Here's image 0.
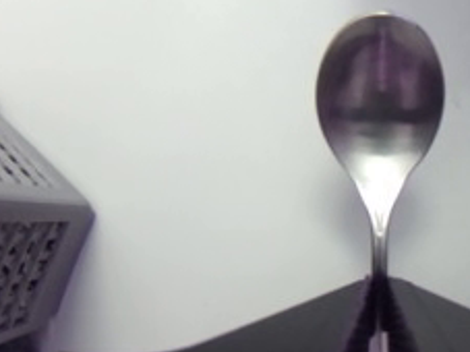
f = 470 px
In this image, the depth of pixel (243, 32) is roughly 15 cm.
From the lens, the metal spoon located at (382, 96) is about 10 cm away.
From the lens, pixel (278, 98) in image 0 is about 14 cm away.
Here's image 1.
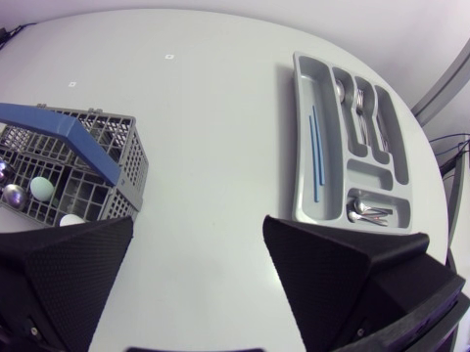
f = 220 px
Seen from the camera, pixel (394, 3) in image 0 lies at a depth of 14 cm.
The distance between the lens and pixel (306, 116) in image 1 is 43 cm.
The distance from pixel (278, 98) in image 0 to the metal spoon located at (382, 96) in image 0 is 5 cm.
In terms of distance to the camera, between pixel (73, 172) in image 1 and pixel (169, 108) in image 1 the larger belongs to pixel (169, 108) in image 1.
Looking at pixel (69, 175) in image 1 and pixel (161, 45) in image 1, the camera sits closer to pixel (69, 175) in image 1.
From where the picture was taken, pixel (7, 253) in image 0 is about 12 cm away.
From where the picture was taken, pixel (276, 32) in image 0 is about 14 cm away.
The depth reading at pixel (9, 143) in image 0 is 15 cm.
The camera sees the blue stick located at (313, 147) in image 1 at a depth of 40 cm.
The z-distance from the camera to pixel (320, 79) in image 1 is 46 cm.
